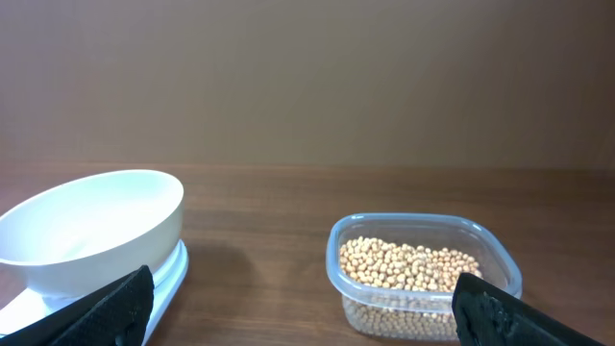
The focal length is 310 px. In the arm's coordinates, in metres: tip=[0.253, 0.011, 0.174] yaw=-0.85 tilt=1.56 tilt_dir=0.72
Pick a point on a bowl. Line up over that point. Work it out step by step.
Bowl: pixel (91, 231)
Where the gripper would land: below the picture
Offset right in the picture ≈ -0.251 m
Offset up in the picture ≈ 0.225 m
Picture right, in the arm's axes = (cos(yaw), sin(yaw)) = (cos(-0.85), sin(-0.85)) = (0.660, -0.751)
Picture up, in the arm's axes = (-sin(yaw), cos(yaw)) = (0.751, 0.660)
Move = offset right × picture right + offset up × picture up = -0.251 × (0.660, -0.751) + 0.225 × (0.751, 0.660) = (0.003, 0.337) m
Goal = tip + move = (0.253, 0.011) + (0.003, 0.337) = (0.256, 0.348) m
Length of the move = √(0.003² + 0.337²) = 0.337 m
Lined up before the move (within 0.02 m)? 0.337 ≥ 0.02, so no
